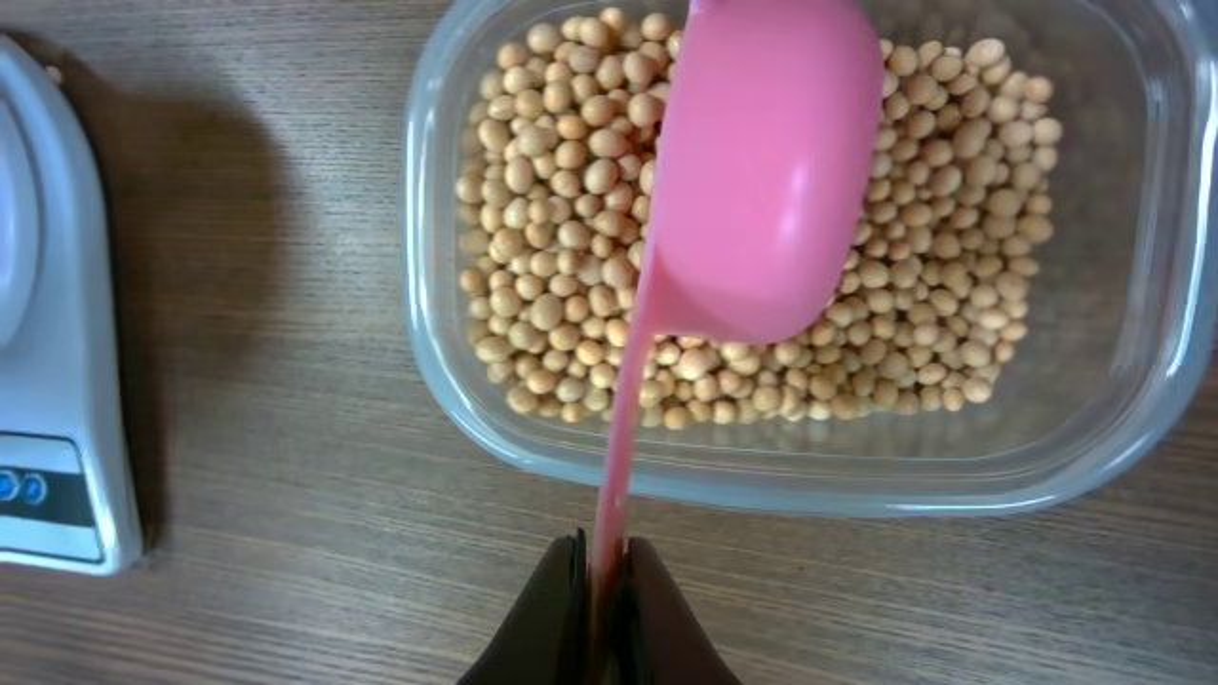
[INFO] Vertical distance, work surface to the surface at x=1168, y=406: 0.073 m
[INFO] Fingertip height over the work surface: 0.115 m
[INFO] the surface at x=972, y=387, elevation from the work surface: 0.037 m
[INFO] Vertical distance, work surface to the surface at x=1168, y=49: 0.070 m
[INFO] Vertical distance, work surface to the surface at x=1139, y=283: 0.066 m
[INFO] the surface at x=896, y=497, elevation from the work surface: 0.071 m
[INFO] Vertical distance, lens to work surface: 0.203 m
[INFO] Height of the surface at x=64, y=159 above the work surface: 0.019 m
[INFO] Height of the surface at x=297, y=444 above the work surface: 0.000 m
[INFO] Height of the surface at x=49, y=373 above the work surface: 0.022 m
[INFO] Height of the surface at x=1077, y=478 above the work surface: 0.073 m
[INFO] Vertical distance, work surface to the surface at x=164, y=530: 0.000 m
